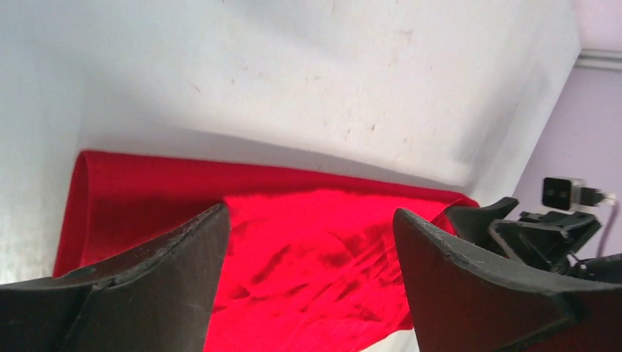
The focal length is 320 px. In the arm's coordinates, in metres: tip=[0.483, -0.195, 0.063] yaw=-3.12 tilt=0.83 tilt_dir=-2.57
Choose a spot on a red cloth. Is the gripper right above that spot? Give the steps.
Red cloth: at (312, 296)
Going straight down, the gripper lands at: (254, 181)
Error right in the picture: about 0.047 m
Error up in the picture: about -0.133 m
Picture right, in the arm's axes = (cos(yaw), sin(yaw)) = (cos(-3.12), sin(-3.12)) = (-1.000, -0.022)
Picture up, in the arm's axes = (-sin(yaw), cos(yaw)) = (0.022, -1.000)
Move = error right * picture right + error up * picture up = 0.047 * (-1.000, -0.022) + (-0.133) * (0.022, -1.000) = (-0.050, 0.132) m
Target = tip + move = (0.483, -0.195) + (-0.050, 0.132) = (0.433, -0.063) m
Distance to move = sqrt((-0.050)^2 + 0.132^2) = 0.141 m
Lined up (within 0.02 m)? 0.141 >= 0.02, so no
